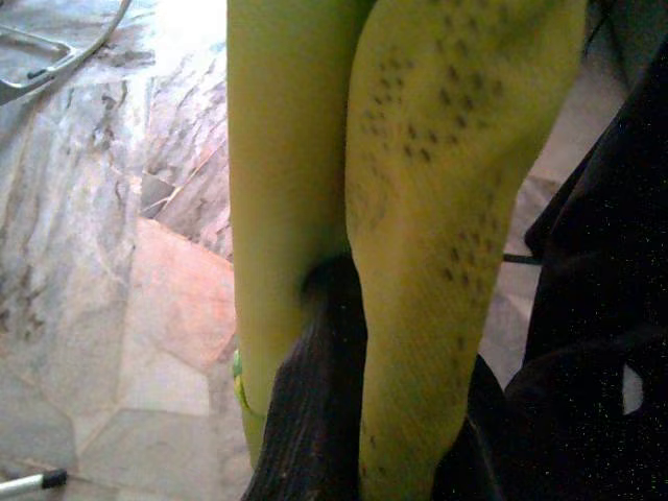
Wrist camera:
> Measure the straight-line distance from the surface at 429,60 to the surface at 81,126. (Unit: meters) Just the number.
1.16
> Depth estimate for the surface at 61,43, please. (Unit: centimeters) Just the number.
113
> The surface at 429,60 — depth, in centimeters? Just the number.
6
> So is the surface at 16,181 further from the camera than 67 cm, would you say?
yes
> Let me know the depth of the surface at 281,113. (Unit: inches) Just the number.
3
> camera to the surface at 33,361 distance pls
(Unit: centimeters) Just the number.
77
